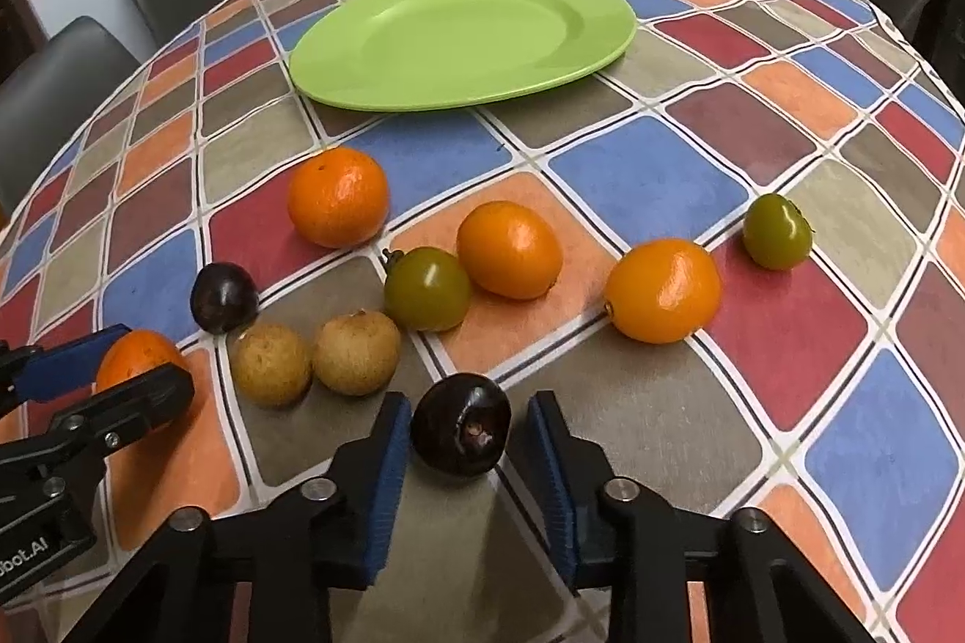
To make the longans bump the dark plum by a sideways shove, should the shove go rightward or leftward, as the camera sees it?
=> rightward
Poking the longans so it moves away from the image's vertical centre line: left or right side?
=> right
